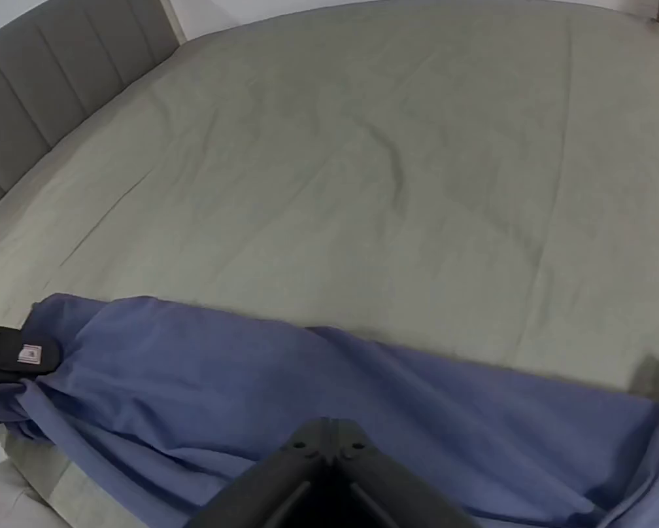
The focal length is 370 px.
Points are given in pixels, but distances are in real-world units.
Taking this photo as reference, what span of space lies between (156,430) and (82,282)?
21.9 centimetres

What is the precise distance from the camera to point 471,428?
171 mm

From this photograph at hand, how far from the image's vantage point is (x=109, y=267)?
0.346 metres

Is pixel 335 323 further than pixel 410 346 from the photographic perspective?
Yes

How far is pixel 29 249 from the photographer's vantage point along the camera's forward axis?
0.429m

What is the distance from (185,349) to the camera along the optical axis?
0.244m

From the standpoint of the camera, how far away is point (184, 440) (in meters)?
0.207

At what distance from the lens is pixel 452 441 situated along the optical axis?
171 mm

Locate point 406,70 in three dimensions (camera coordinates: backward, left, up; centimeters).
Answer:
(-48.1, -11.0, 27.6)

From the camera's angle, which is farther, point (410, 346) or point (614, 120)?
point (614, 120)

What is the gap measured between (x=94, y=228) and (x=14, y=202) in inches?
16.36

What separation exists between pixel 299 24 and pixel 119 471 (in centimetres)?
95.9

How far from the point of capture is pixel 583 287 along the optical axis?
219mm

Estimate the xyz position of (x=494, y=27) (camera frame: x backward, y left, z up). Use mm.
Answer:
(-568, -313, 447)

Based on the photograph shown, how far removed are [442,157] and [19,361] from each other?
0.426 metres

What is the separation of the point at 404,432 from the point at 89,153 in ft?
2.330

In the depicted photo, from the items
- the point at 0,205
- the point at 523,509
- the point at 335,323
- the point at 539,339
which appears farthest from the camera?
the point at 0,205

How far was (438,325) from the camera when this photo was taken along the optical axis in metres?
0.229

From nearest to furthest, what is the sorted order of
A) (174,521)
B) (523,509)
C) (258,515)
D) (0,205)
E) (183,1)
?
(258,515)
(523,509)
(174,521)
(0,205)
(183,1)

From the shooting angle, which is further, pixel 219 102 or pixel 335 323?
pixel 219 102

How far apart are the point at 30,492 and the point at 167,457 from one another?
0.159 m

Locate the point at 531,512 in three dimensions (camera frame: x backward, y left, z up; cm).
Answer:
(-13.9, -10.0, -12.2)

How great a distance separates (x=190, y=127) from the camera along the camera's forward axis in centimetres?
51.5
